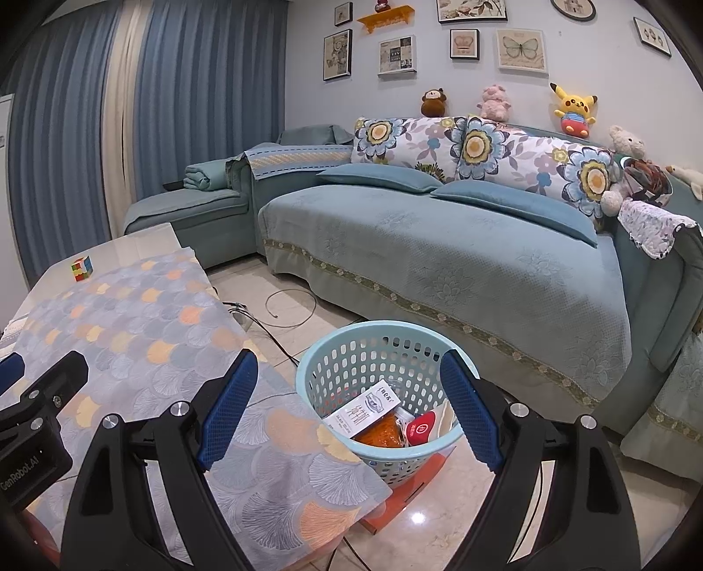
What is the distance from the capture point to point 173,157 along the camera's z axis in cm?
171.6

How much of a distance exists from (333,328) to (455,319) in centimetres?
46.6

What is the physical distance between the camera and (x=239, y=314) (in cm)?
97.2

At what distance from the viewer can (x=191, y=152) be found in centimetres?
182.2

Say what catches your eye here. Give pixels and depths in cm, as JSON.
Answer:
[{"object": "basket", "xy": [378, 346], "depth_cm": 49.1}, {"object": "trash", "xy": [382, 421], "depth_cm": 42.5}]

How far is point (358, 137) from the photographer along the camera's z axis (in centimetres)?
142.3

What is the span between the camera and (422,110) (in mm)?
1297

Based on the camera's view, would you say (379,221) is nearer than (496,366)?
No

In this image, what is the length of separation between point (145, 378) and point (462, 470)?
64.9 centimetres

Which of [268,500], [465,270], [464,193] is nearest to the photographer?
[268,500]

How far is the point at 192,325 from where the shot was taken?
0.350 metres

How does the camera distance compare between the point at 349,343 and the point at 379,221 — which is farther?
the point at 379,221

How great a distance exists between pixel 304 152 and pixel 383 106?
0.708 metres

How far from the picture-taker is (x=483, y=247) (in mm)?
611

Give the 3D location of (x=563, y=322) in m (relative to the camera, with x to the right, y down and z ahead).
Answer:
(0.475, 0.083, 0.470)

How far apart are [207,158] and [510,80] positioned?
7.645 feet

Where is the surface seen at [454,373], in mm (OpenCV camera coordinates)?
(41, 35, 100)

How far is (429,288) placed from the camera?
0.720 meters
